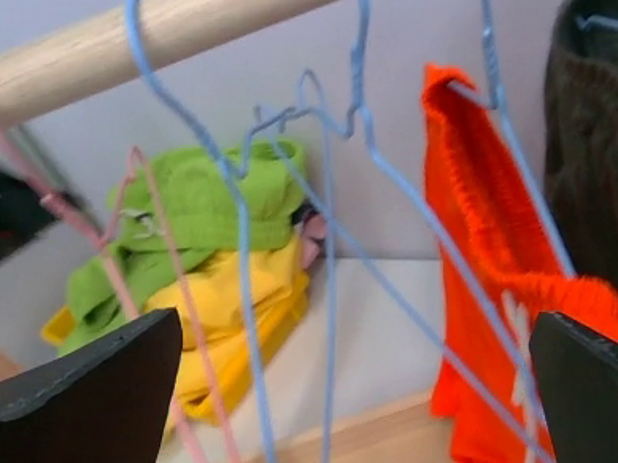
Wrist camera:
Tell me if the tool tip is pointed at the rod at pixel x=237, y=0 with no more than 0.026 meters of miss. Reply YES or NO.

NO

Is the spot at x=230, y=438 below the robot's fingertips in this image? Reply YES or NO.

YES

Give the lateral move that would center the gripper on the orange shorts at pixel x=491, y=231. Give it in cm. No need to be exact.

right: 8 centimeters

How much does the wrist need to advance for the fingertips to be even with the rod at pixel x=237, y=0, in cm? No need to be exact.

15 centimeters

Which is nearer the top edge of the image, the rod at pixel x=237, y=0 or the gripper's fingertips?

the rod at pixel x=237, y=0

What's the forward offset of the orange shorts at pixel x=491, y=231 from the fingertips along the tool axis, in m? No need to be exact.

0.15 meters

